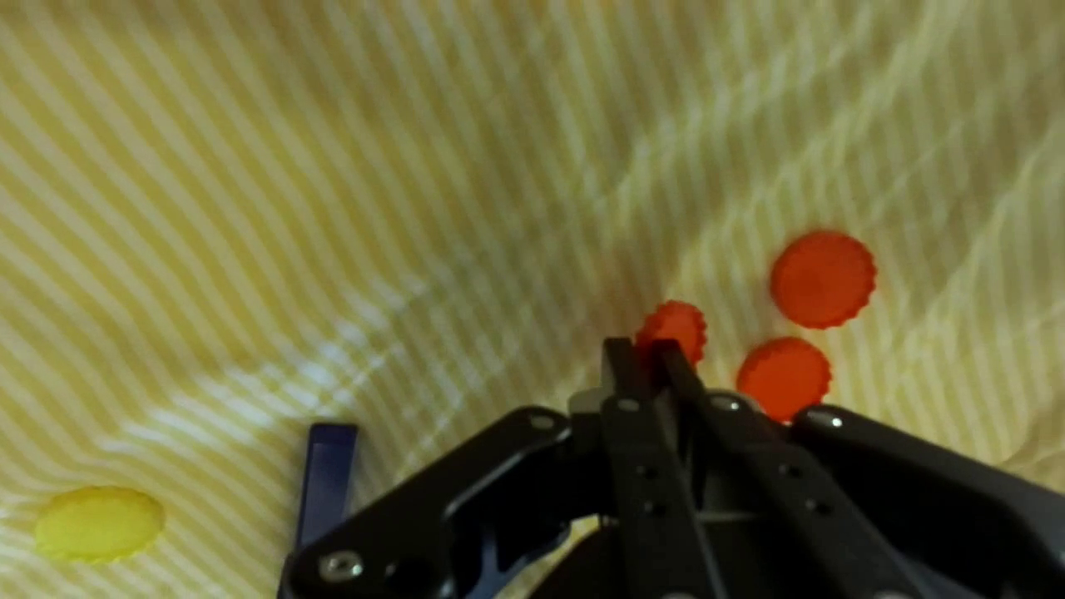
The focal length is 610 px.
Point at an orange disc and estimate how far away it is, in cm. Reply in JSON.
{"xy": [678, 323], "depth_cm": 16.6}
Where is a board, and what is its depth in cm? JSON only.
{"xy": [328, 475], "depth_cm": 19.5}
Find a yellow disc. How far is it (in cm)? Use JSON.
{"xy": [100, 525], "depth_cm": 18.6}
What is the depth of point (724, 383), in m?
0.21
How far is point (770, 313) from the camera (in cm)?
20.3
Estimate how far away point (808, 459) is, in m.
0.10
